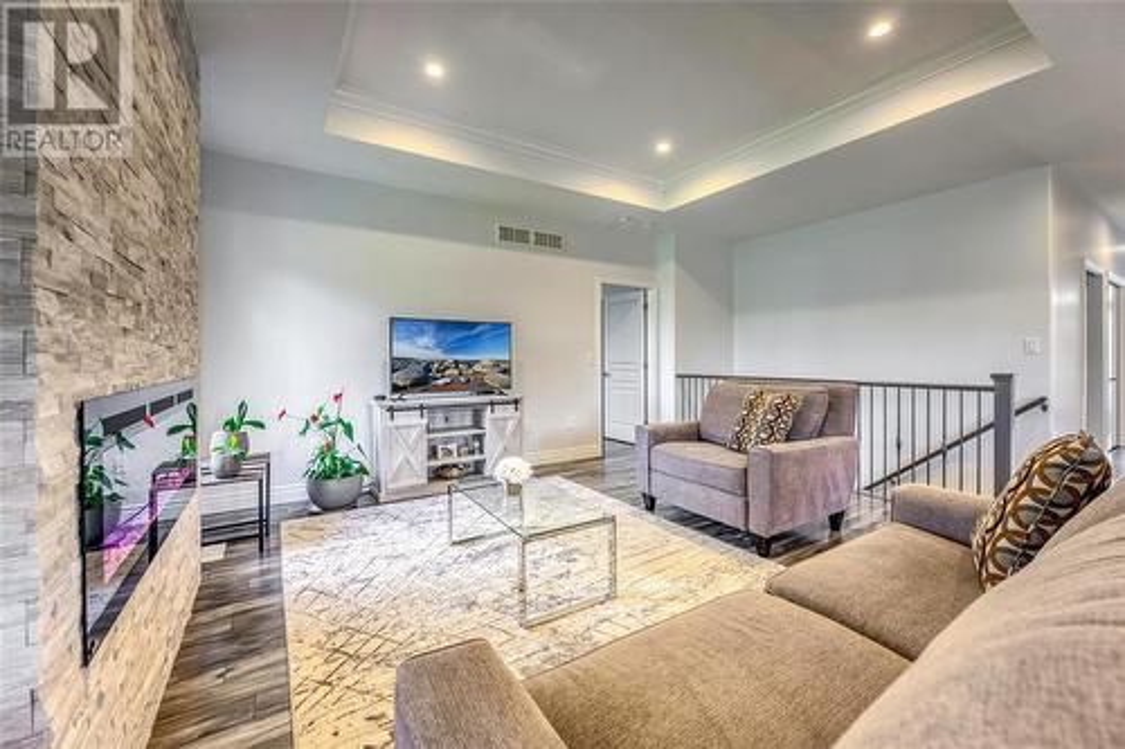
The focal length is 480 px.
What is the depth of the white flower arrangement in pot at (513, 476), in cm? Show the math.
Edges: (513, 455), (513, 496)
Actual size ≈ 21.6 cm
Size in pixels = 496 - 455 = 41 px
Distance = focal length · actual size / size in pixels = 480 · 21.6 / 41 = 252.9 cm
